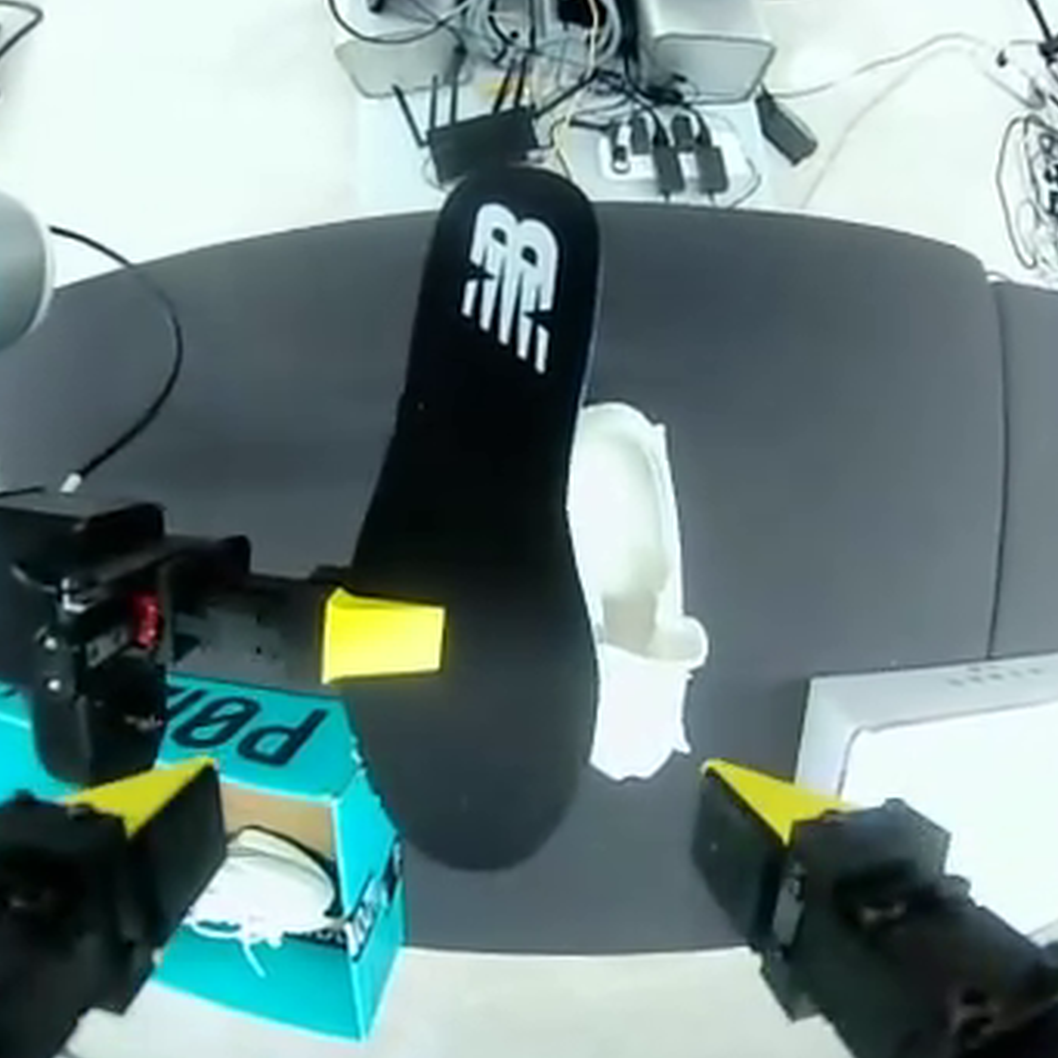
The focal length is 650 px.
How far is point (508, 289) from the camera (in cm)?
20.2
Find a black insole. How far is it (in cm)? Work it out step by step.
Position in the image: (474, 747)
Edges: (367, 517), (565, 518)
Size in the image = √((565 − 367)² + (518 − 517)²) = 198 px
Physical size ≈ 6.4 cm
Depth = focal length × physical size / size in the image = 650 × 6.4 / 198 = 21.0 cm
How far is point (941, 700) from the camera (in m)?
0.405
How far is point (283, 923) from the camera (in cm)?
54.0
